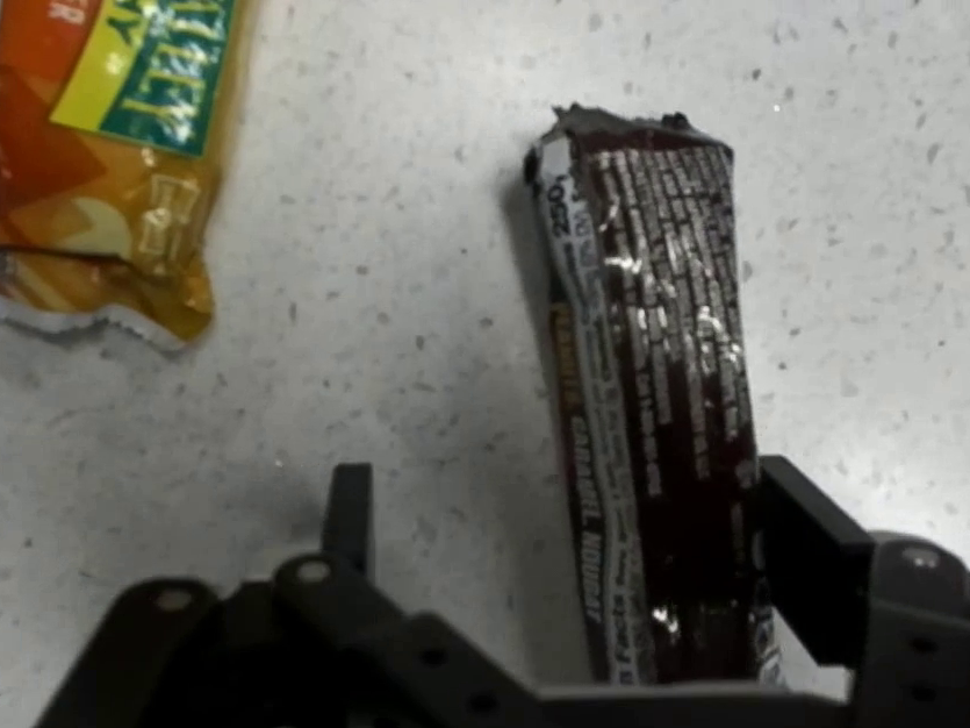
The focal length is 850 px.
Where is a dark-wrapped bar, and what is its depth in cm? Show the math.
Location: (672, 384)
Edge pixels: (556, 402), (748, 385)
Span in the image = √((748 - 556)² + (402 - 385)²) = 193 px
Real span ≈ 3.4 cm
Distance = focal length × real span / span in the image = 850 × 3.4 / 193 = 15.0 cm
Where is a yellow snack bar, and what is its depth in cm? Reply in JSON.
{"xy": [102, 173], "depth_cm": 14.2}
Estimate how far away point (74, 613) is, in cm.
17.6
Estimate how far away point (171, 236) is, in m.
0.148
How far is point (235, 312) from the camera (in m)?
0.169
